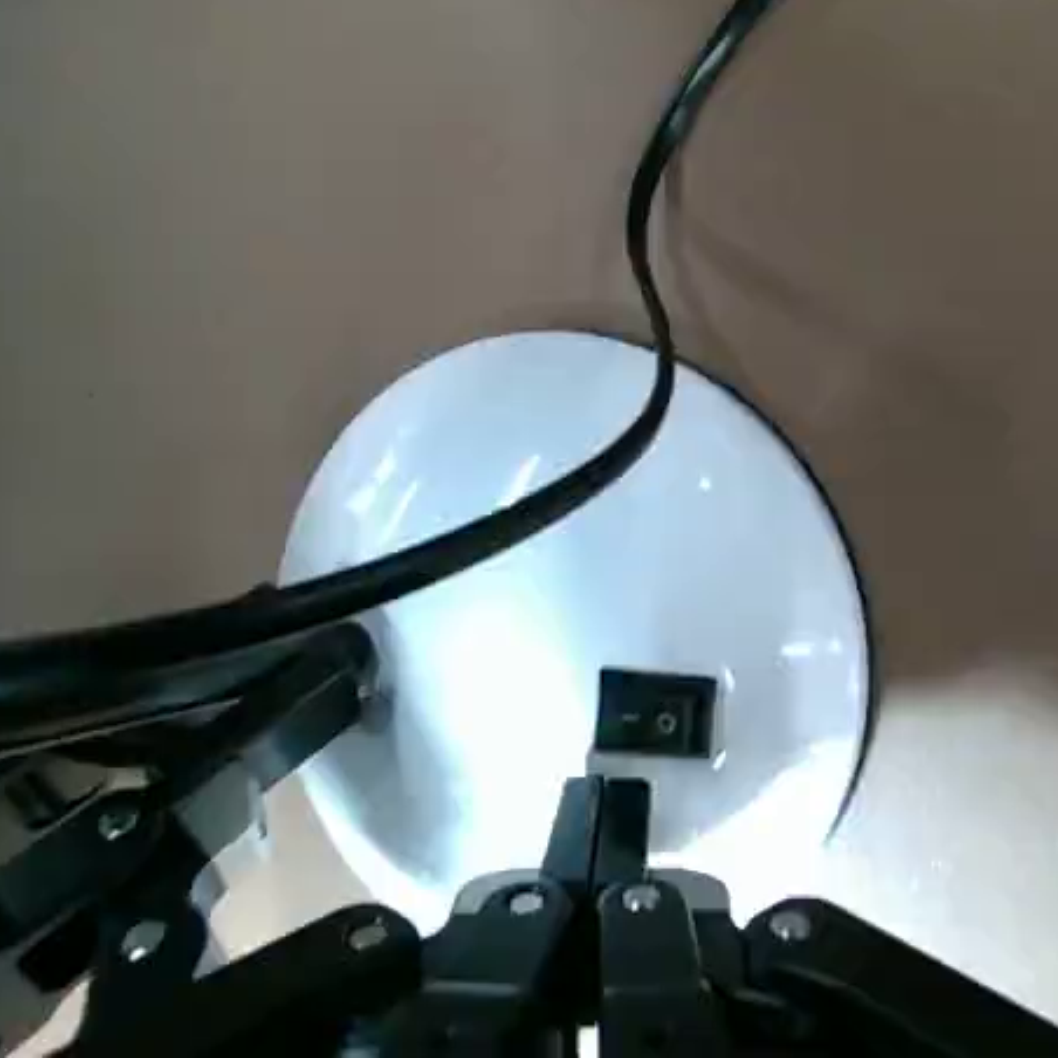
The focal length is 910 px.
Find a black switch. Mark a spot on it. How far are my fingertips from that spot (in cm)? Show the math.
Where the fingertips would meet: pixel (613, 817), depth ≈ 15.6 cm
Black switch: pixel (661, 719), depth ≈ 18.0 cm
Ahead = object depth − fingertip depth = 18.0 − 15.6 = 2.4 cm
Right of the fingertips ≈ 0.8 cm
Down from the fingertips ≈ -1.1 cm
Straight-line distance = √(ahead² + right² + down²) = √(2.4² + 0.8² + (-1.1)²) = 2.8 cm
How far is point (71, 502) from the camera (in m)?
0.258
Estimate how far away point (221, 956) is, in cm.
14.8
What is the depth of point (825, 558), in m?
0.173
